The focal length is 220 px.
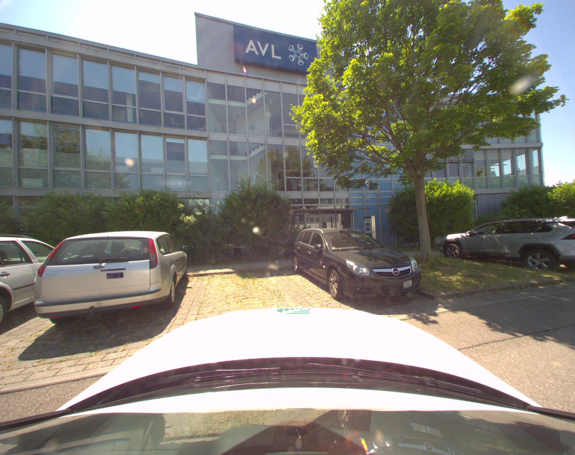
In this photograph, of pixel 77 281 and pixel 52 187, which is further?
pixel 52 187

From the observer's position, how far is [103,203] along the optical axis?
898cm

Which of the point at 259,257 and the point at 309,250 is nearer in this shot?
the point at 309,250

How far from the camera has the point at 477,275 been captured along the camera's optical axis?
5.63 m

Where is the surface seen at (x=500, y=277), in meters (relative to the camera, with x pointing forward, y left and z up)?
(5.33, -5.18, -1.25)

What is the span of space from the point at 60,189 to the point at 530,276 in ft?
60.3

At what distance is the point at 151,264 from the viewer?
3.33 metres

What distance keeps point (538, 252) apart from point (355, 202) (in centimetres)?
1012

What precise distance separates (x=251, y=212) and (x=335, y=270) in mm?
6010

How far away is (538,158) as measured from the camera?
58.6ft

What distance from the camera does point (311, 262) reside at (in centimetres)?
583

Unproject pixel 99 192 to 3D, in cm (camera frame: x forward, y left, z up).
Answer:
(1103, 984, 171)

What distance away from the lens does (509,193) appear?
17.4 meters

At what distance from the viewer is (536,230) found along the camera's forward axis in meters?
6.63

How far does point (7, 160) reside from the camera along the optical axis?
10130mm

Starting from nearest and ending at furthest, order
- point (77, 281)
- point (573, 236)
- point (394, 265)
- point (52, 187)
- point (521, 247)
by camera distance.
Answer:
point (77, 281) → point (394, 265) → point (573, 236) → point (521, 247) → point (52, 187)

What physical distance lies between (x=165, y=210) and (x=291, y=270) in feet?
18.7

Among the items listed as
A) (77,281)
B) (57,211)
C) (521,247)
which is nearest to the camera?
(77,281)

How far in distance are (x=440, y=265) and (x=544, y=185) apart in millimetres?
15169

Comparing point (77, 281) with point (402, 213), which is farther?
point (402, 213)

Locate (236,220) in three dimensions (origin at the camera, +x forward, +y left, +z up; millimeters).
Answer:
(9331, 2390, 229)

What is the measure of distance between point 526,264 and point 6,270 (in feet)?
40.3

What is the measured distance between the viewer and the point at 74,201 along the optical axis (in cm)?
829
